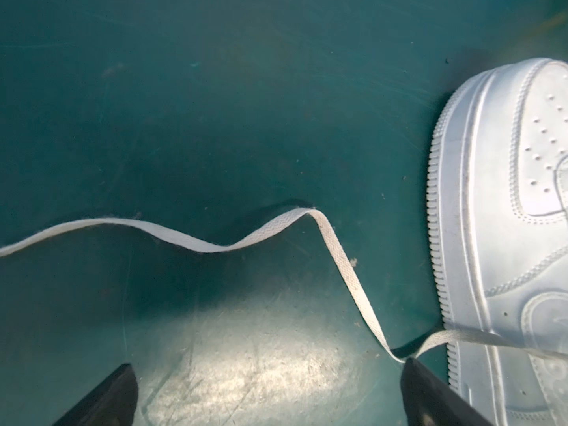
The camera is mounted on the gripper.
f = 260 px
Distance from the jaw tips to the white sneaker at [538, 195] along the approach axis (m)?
0.08 metres
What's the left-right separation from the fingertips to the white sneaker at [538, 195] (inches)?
6 inches right
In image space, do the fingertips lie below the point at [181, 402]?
no
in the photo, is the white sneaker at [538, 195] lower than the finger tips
no
